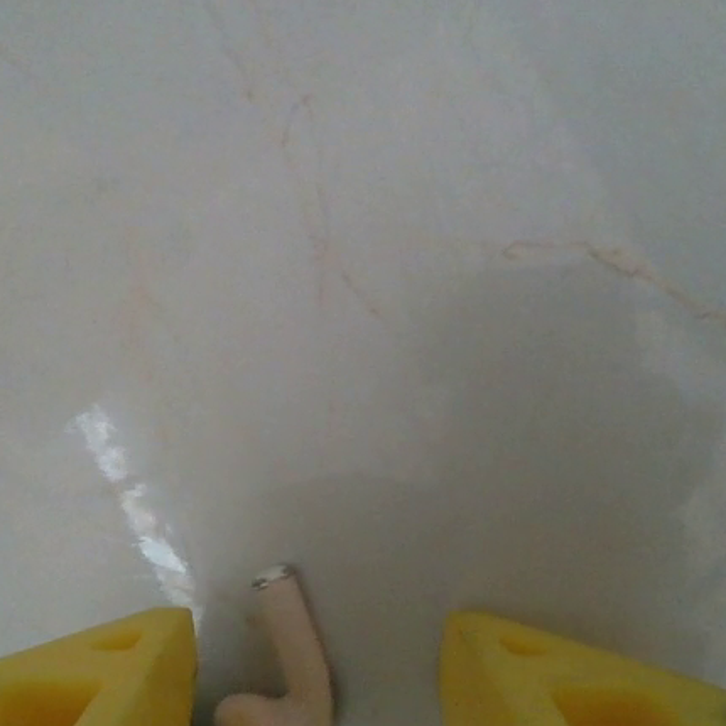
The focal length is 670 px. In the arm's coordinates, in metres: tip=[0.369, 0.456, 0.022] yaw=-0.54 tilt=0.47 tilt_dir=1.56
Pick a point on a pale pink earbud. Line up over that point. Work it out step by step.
Pale pink earbud: at (281, 706)
Going straight down, the gripper lands at: (323, 633)
Error right in the picture ≈ -0.006 m
Error up in the picture ≈ -0.012 m
Picture right, in the arm's axes = (cos(yaw), sin(yaw)) = (cos(-0.54), sin(-0.54)) = (0.858, -0.514)
Picture up, in the arm's axes = (-sin(yaw), cos(yaw)) = (0.514, 0.858)
Move = error right × picture right + error up × picture up = -0.006 × (0.858, -0.514) + (-0.012) × (0.514, 0.858) = (-0.011, -0.007) m
Goal = tip + move = (0.369, 0.456) + (-0.011, -0.007) = (0.358, 0.449) m
Distance to move = √((-0.011)² + (-0.007)²) = 0.013 m
Lined up before moving (within 0.02 m)? 0.013 < 0.02, so yes
